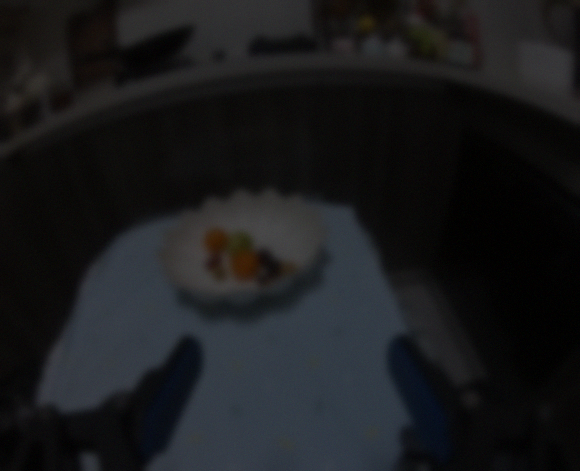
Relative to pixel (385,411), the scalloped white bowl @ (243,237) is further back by two hundred twenty-six millimetres.
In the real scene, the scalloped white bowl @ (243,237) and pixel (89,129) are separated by five hundred eighty-seven millimetres, point to point.
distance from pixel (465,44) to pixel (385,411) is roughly nine hundred thirty-four millimetres
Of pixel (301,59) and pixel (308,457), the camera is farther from pixel (301,59).
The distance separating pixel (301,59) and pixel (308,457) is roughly seven hundred thirty-six millimetres.
